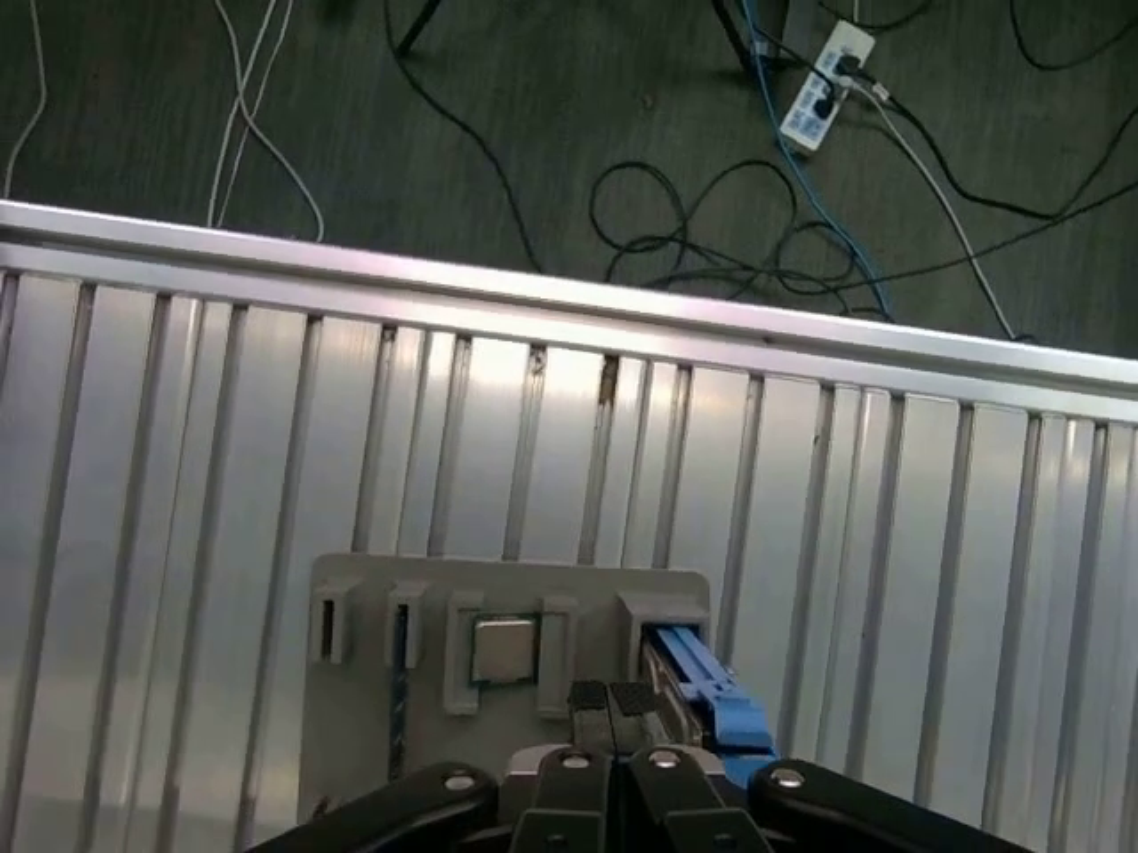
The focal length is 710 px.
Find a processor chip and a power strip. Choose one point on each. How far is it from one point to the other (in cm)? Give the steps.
Processor chip: pixel (504, 647), depth: about 35.6 cm
Power strip: pixel (829, 98), depth: about 122.7 cm
Offset across the image: about 85.5 cm
Depth offset = 122.7 - 35.6 = 87.1 cm
Distance = sqrt(offset across the image^2 + depth offset^2) = sqrt(85.5^2 + 87.1^2) = 122.1 cm
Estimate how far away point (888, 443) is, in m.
0.390
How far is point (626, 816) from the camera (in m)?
0.111
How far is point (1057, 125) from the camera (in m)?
1.276
